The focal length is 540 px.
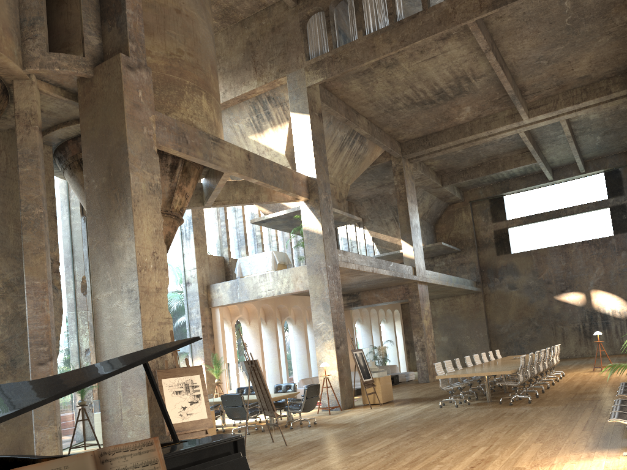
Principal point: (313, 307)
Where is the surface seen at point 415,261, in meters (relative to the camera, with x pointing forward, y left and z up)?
(20.71, -3.92, 1.78)

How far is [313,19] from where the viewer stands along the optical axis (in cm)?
1500

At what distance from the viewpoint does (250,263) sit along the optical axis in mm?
16920

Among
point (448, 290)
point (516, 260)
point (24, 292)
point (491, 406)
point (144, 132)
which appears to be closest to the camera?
point (144, 132)

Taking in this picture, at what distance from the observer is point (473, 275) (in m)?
28.6

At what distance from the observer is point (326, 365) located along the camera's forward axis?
13651mm

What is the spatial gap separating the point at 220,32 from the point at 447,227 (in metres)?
17.0

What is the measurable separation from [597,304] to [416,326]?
11.0 m

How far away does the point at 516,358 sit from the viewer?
51.3 ft

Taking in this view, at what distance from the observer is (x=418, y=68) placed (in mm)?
15471

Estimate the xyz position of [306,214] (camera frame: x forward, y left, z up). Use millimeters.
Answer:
(14633, 191, 2537)

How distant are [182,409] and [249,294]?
8.56 m

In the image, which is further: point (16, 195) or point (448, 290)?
point (448, 290)

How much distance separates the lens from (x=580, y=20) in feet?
45.7

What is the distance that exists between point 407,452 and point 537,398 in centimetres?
593

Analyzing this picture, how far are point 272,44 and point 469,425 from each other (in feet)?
39.1

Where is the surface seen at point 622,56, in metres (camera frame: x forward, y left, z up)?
(16.06, -9.22, 7.50)

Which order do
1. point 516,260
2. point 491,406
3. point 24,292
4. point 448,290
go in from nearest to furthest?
point 24,292 → point 491,406 → point 448,290 → point 516,260

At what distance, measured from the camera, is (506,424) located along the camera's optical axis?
9.12 meters

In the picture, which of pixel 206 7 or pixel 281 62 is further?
pixel 281 62

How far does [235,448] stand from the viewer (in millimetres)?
1701

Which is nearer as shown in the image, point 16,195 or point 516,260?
point 16,195

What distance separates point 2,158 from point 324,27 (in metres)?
9.14
